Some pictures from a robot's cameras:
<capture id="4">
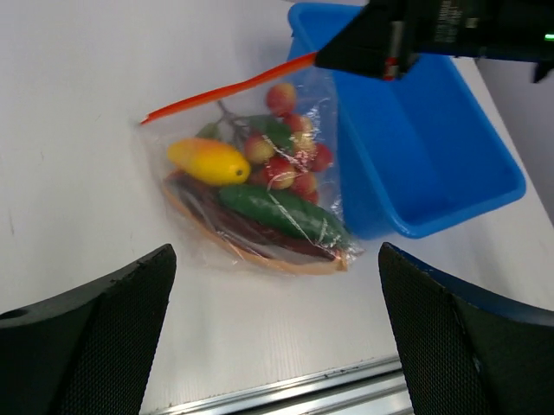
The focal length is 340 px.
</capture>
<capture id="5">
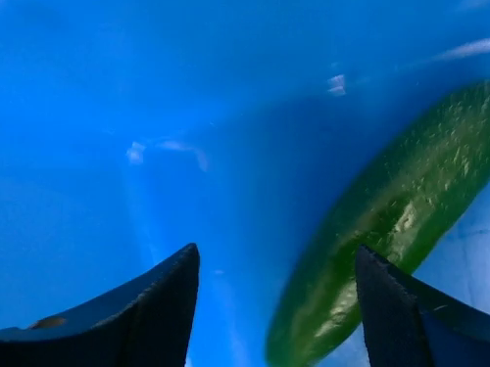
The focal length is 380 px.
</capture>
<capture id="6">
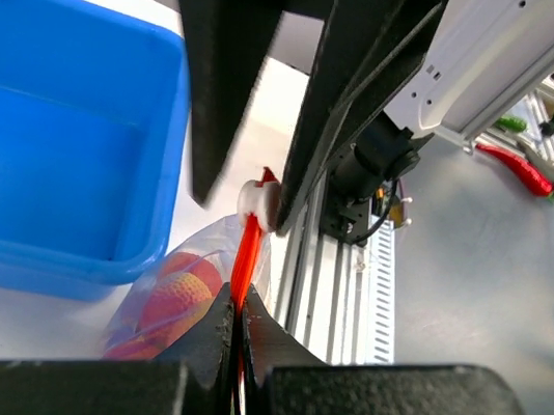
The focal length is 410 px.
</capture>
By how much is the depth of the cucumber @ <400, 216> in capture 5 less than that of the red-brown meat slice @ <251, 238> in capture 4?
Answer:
0.219m.
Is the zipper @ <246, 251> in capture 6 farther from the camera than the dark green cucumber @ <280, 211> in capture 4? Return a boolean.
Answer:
False
